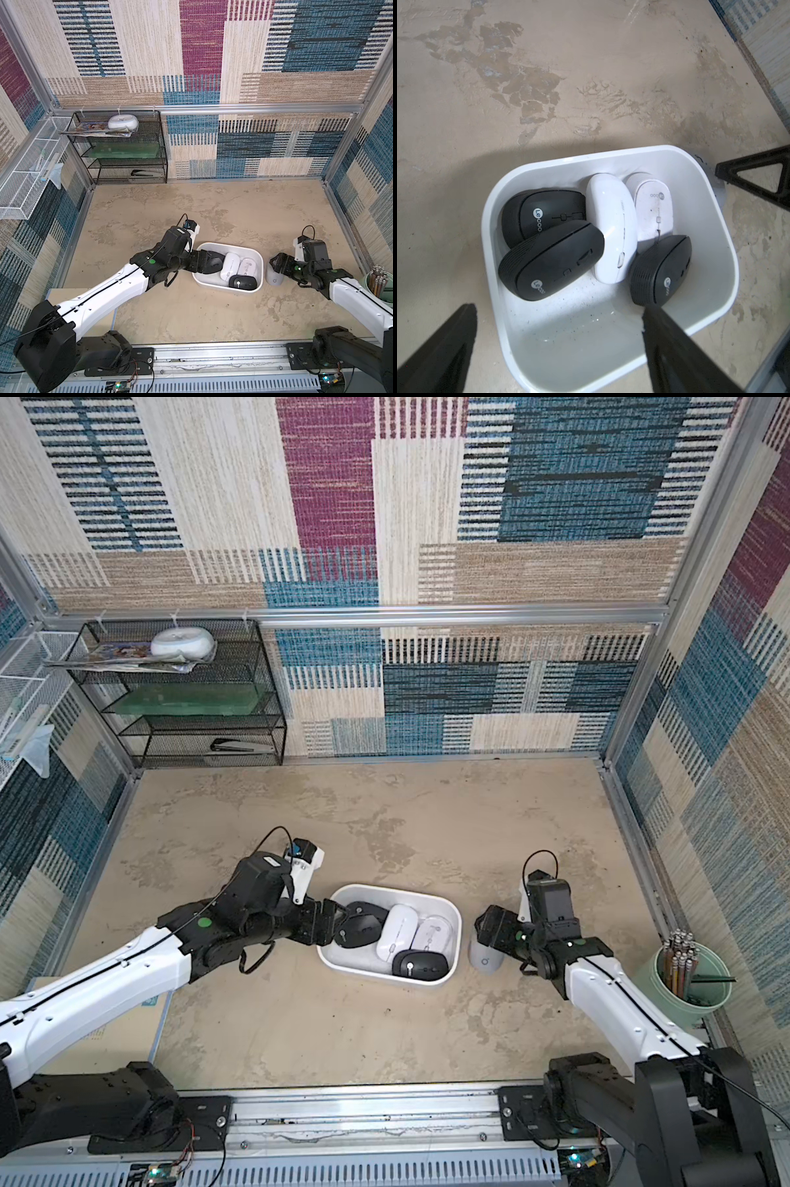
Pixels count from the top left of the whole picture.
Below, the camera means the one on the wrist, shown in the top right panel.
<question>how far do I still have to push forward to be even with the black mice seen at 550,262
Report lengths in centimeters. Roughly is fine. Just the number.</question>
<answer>7</answer>
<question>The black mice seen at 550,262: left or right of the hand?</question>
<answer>left</answer>
